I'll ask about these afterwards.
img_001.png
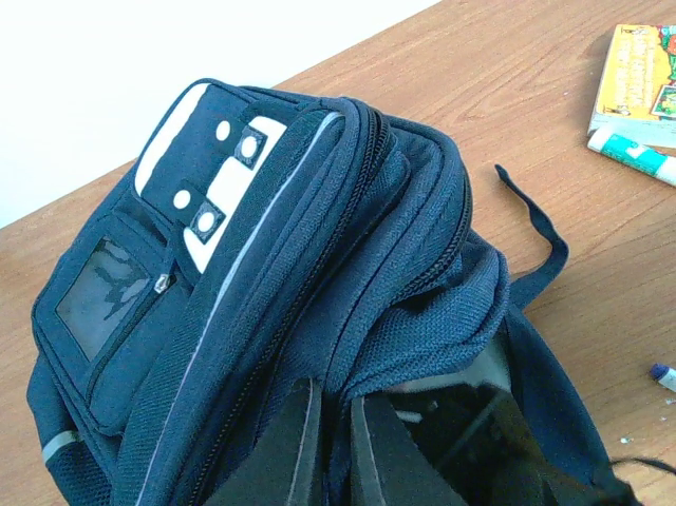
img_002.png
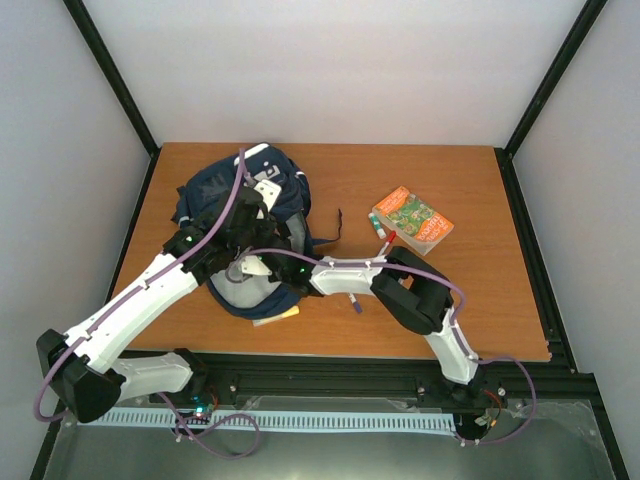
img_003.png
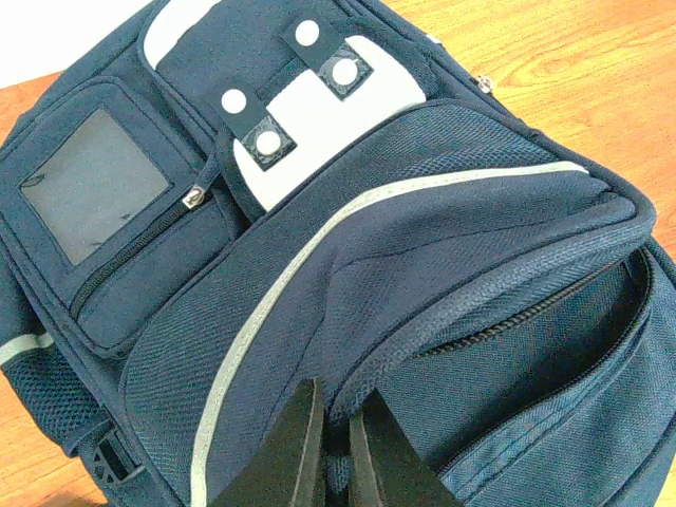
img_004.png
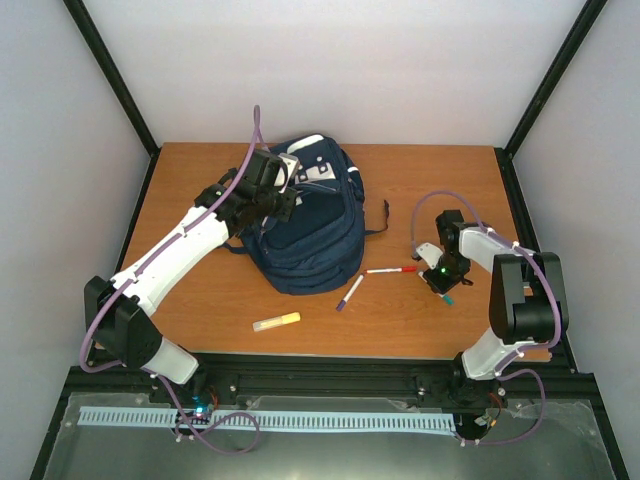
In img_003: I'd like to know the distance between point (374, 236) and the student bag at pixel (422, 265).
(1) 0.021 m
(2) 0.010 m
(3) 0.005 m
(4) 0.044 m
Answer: 1
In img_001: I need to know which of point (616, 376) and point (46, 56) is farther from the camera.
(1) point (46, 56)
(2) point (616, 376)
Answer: 1
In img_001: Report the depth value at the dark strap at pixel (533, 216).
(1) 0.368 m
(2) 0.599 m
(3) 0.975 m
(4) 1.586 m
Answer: 1
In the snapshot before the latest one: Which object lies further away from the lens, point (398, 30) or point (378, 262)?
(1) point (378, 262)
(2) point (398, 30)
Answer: 2
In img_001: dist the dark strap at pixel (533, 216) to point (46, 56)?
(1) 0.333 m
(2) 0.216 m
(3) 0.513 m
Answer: 3
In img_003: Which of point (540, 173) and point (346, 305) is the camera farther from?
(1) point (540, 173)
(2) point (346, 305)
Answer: 1
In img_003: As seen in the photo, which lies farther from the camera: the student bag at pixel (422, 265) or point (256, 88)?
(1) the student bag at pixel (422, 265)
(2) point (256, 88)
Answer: 2
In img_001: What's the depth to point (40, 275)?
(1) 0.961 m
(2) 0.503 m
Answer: 2
